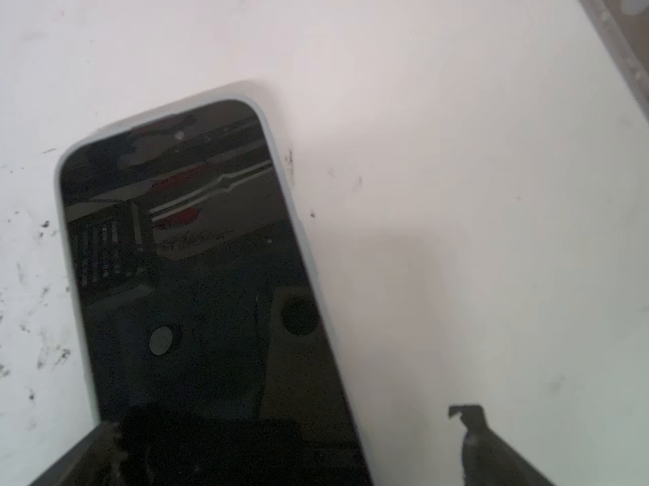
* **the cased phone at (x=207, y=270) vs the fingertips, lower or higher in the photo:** Higher.
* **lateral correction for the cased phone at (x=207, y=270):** Left.
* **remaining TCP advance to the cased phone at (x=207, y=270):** 32 mm.
